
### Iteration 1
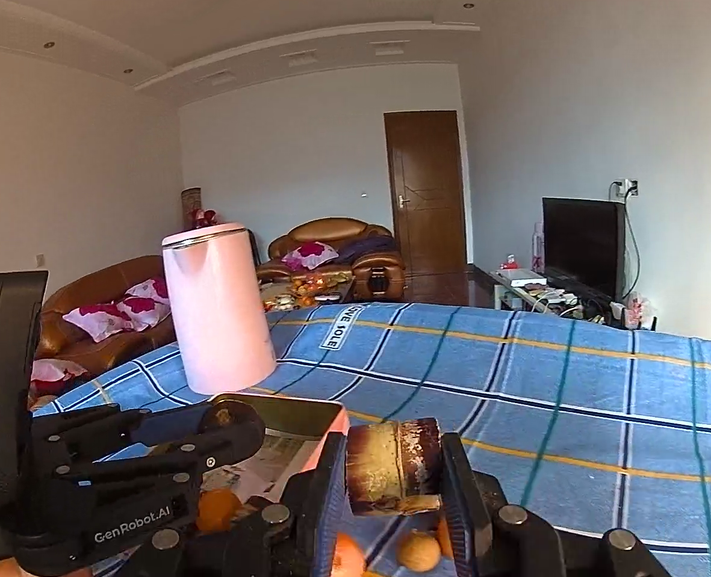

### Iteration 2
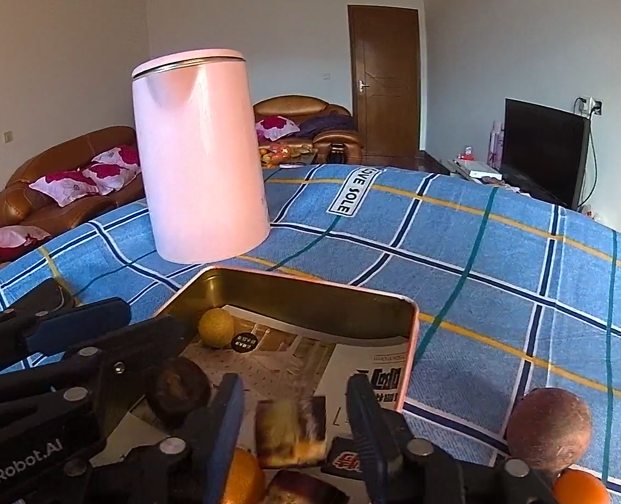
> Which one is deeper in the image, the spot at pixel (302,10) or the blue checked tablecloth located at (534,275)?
The spot at pixel (302,10).
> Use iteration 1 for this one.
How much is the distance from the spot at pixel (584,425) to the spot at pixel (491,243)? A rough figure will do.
Around 360 centimeters.
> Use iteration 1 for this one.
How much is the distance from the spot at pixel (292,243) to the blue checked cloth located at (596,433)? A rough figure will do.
Around 386 centimeters.
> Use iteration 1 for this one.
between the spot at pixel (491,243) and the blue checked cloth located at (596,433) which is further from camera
The spot at pixel (491,243).
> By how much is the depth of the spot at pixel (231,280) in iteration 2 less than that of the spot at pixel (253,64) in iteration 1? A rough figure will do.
326 centimeters.
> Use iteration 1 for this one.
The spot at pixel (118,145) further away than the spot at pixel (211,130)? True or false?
False.
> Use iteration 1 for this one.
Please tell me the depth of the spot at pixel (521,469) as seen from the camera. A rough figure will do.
Around 25 centimeters.
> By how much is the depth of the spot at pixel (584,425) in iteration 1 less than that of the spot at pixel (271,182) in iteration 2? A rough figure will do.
19 centimeters.
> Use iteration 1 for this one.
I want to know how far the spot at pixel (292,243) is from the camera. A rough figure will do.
Around 397 centimeters.
